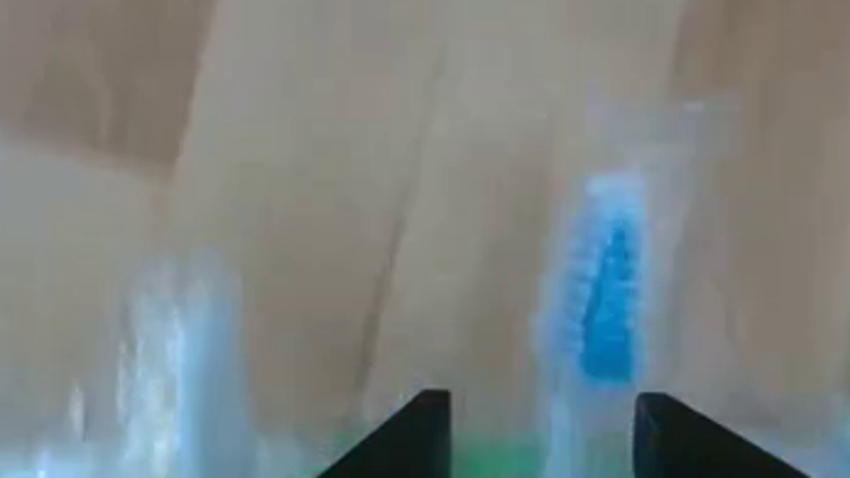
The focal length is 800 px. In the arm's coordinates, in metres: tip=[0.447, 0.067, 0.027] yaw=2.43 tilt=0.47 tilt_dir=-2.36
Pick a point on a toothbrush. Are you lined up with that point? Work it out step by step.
Toothbrush: pixel (591, 305)
Going straight down, the gripper lands at: (519, 409)
Offset right in the picture ≈ 0.014 m
Offset up in the picture ≈ 0.020 m
Picture right, in the arm's axes = (cos(yaw), sin(yaw)) = (cos(2.43), sin(2.43)) = (-0.757, 0.653)
Picture up, in the arm's axes = (-sin(yaw), cos(yaw)) = (-0.653, -0.757)
Move = offset right · picture right + offset up · picture up = 0.014 · (-0.757, 0.653) + 0.020 · (-0.653, -0.757) = (-0.024, -0.006) m
New position = tip + move = (0.447, 0.067) + (-0.024, -0.006) = (0.423, 0.061) m
Length of the move = √((-0.024)² + (-0.006)²) = 0.025 m
Lined up (within 0.02 m)? 0.025 ≥ 0.02, so no
